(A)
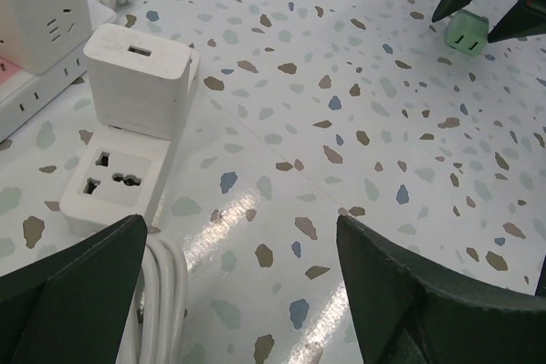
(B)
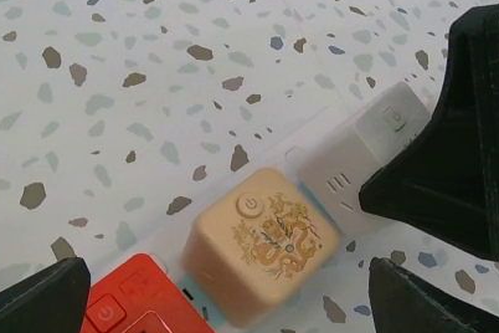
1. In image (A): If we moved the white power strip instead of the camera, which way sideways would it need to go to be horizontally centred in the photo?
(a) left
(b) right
(b)
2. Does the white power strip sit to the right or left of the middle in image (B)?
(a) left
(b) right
(b)
